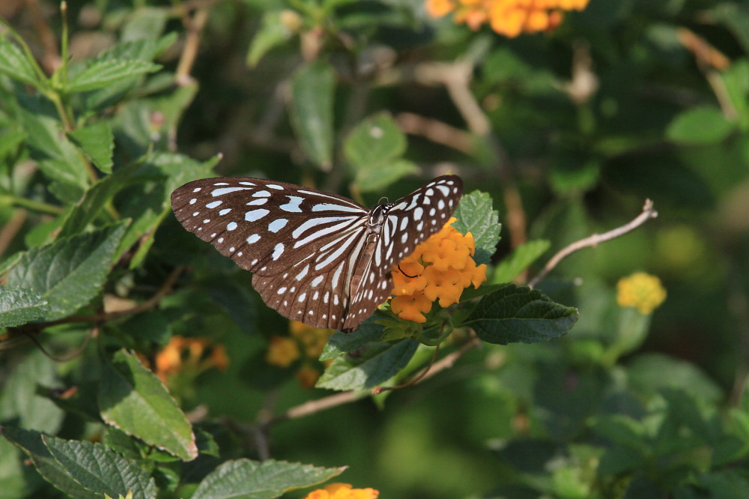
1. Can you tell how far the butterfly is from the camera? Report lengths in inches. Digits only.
11.1
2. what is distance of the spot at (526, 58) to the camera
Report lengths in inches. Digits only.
16.3
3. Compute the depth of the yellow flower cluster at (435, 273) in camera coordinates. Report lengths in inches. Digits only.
10.1
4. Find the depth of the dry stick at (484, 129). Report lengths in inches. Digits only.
17.2
